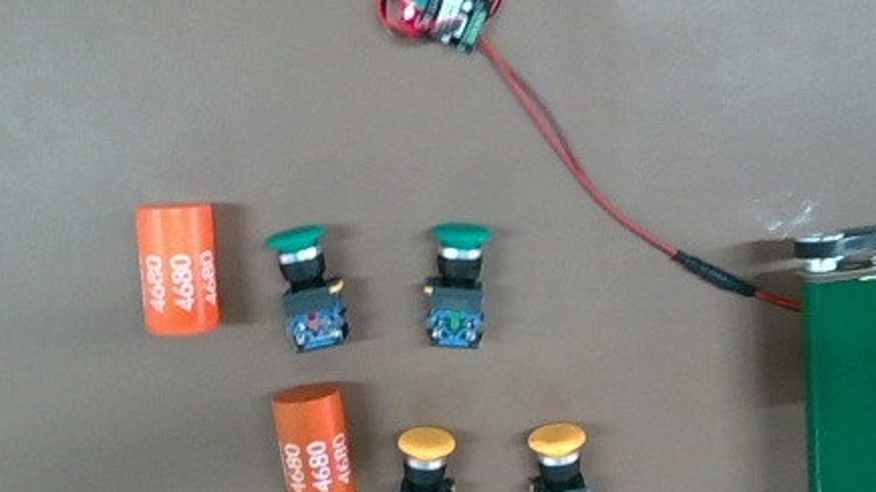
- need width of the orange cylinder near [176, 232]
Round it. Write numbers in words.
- Four centimetres
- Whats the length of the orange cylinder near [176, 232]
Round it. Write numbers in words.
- Eight centimetres
